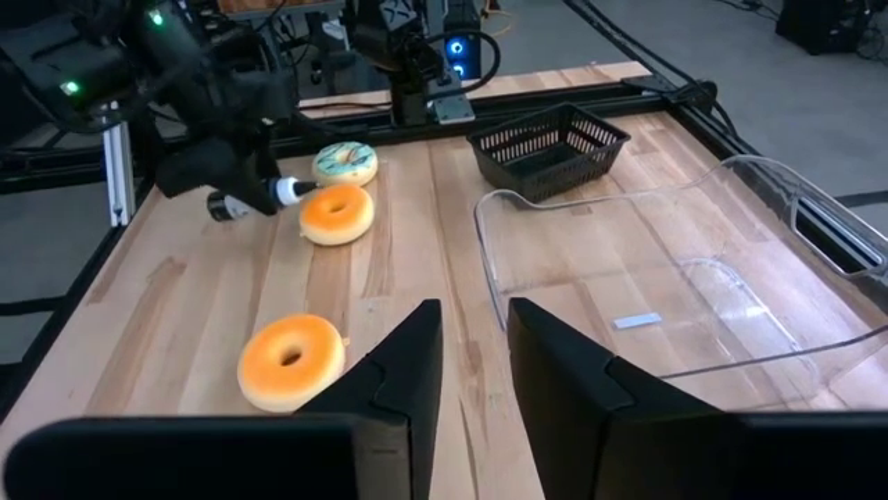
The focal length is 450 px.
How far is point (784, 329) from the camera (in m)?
0.365
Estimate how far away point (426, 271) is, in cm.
44.8
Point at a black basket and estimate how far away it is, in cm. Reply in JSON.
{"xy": [547, 152], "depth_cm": 58.1}
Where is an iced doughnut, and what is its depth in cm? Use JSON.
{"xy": [292, 365], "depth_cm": 34.4}
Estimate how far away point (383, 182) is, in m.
0.567
